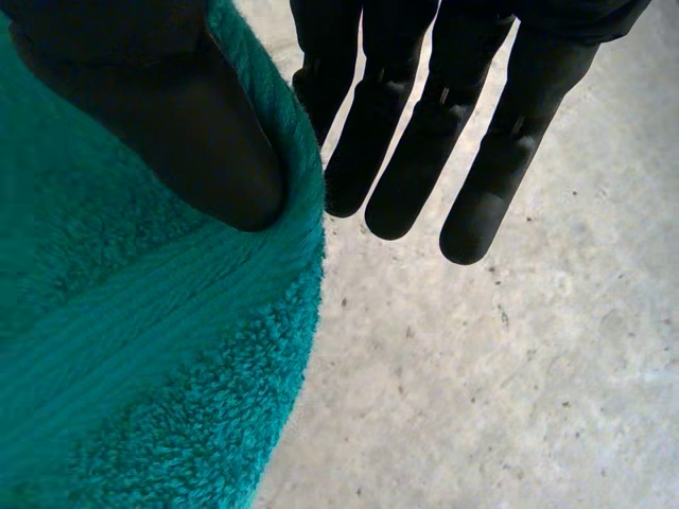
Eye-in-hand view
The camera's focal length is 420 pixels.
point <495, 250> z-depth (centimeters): 69.4
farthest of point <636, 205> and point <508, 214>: point <636, 205>
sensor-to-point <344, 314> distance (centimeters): 58.2
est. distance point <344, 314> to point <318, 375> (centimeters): 8.9
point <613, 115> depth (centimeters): 87.3
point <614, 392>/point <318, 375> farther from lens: point <614, 392>
